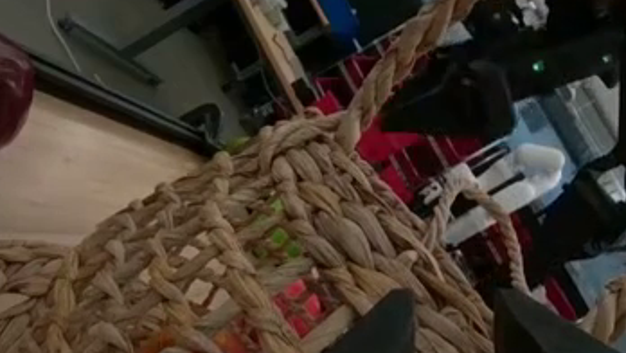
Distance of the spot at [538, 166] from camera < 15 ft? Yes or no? Yes.
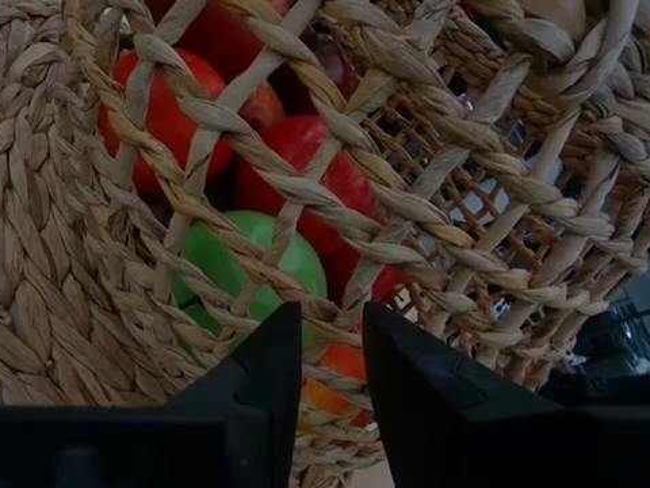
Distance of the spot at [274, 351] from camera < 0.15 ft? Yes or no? No.
